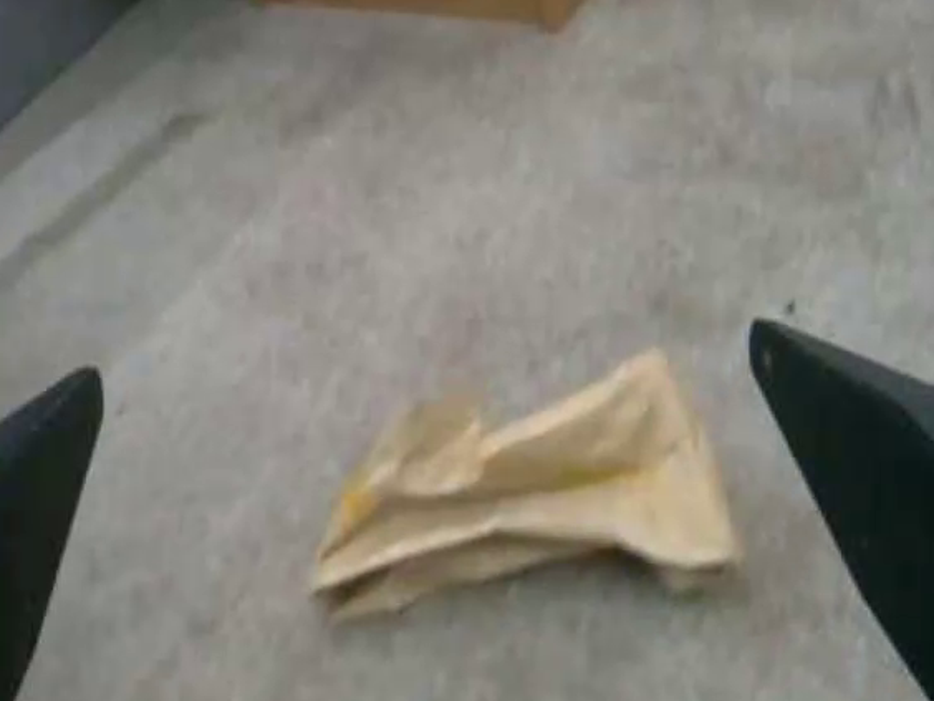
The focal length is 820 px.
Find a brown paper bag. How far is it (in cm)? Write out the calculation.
Location: (610, 469)
Opposite edges: (320, 551), (712, 459)
Size in pixels = sqrt((712 - 320)^2 + (551 - 459)^2) = 403 px
Physical size: about 17.9 cm
Depth = focal length * physical size / size in pixels = 820 * 17.9 / 403 = 36.4 cm
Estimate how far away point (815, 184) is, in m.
0.543
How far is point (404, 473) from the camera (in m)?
0.368
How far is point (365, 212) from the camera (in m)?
0.634
